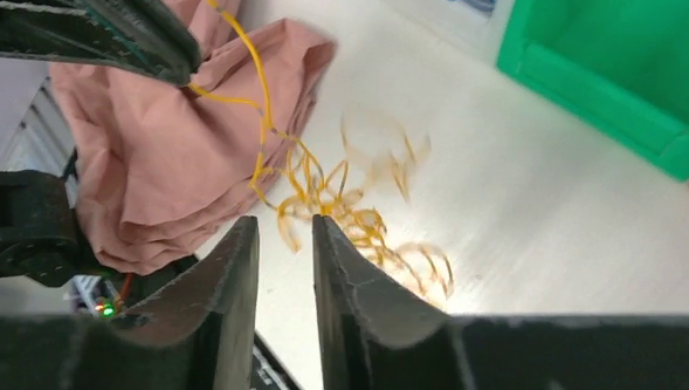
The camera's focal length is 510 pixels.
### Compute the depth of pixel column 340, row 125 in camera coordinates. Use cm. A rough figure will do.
41

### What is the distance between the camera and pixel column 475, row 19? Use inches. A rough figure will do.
13

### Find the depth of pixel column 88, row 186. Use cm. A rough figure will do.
45

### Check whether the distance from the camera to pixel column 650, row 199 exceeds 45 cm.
nope

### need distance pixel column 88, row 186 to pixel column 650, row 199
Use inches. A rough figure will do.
17

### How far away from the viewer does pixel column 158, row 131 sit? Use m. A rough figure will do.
0.45

